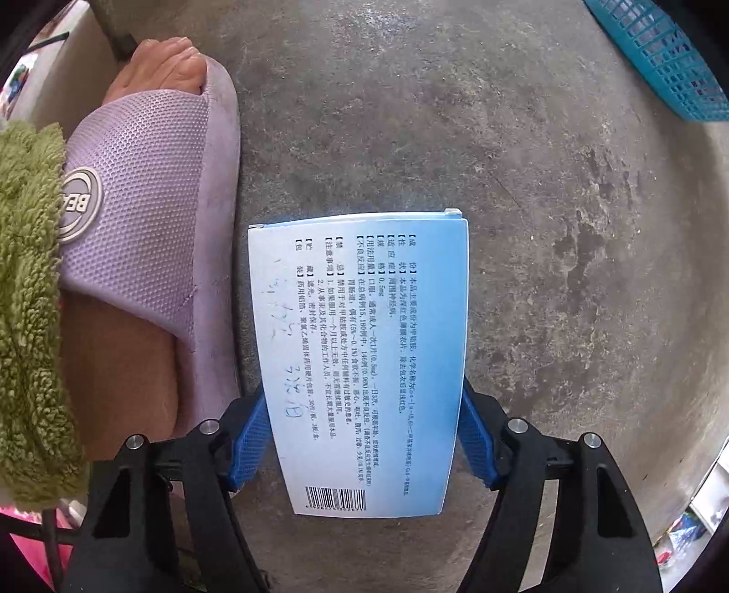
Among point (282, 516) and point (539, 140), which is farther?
point (282, 516)

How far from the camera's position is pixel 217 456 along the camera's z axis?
6.0 cm

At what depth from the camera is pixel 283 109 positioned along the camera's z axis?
0.095 meters

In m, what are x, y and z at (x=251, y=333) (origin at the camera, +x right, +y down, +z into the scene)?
(-0.047, 0.013, 0.112)

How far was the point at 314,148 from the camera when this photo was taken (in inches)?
3.86

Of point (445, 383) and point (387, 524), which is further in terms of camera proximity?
point (387, 524)

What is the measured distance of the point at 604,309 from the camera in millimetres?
102

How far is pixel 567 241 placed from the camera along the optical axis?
98mm

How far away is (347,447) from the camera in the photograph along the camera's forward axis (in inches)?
3.55

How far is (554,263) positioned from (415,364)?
0.251 ft

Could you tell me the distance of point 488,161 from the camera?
3.74 inches

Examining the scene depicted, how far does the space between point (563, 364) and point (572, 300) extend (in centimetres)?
3.1

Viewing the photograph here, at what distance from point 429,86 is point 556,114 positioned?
65 millimetres

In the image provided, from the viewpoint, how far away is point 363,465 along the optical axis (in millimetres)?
92

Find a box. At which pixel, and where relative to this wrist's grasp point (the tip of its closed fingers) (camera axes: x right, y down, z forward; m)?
[364,365], offset (-0.001, -0.018, -0.046)

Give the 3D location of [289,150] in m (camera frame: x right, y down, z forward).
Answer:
(-0.030, -0.061, 0.098)

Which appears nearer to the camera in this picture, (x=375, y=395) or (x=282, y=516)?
(x=375, y=395)

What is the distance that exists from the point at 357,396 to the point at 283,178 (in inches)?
3.36
